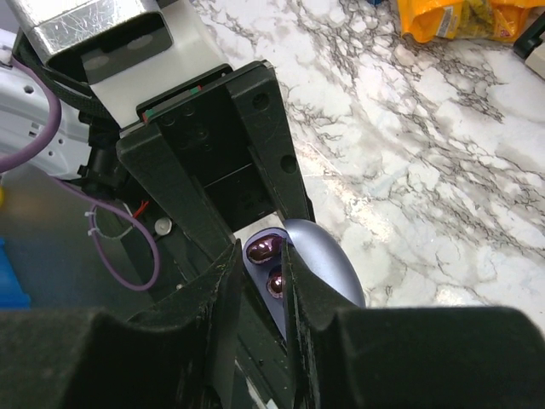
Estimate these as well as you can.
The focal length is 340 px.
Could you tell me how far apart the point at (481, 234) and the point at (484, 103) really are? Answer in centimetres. It's about 17.7cm.
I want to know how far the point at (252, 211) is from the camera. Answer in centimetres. The camera is 20.3cm from the point at (252, 211).
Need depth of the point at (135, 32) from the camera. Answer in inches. It's roughly 4.5in from the lens.
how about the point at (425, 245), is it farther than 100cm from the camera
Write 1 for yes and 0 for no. 0
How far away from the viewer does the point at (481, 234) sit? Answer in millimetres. Close to 405mm.
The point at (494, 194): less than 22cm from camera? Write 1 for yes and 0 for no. 0
